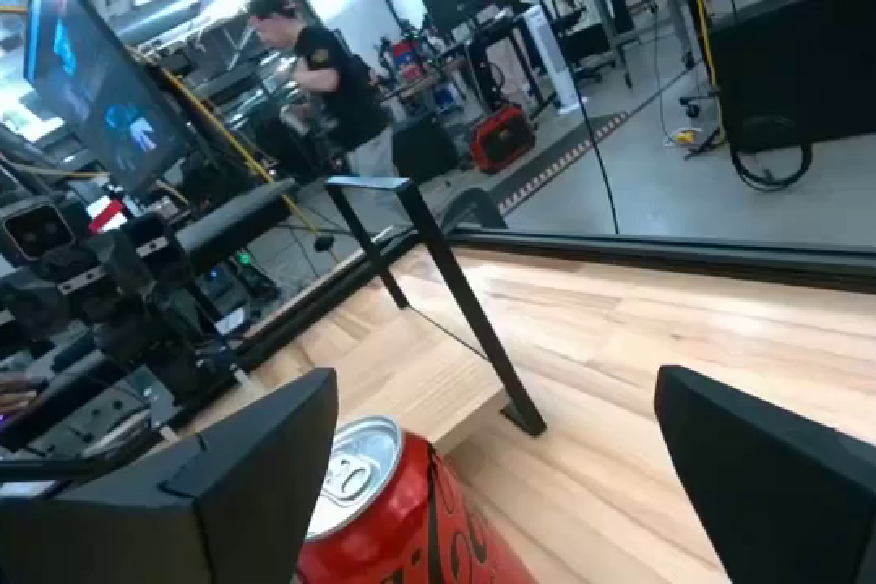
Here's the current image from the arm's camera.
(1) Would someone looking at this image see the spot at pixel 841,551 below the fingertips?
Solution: yes
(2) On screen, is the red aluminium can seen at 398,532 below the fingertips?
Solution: yes
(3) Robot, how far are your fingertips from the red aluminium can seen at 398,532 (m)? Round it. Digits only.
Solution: 0.08
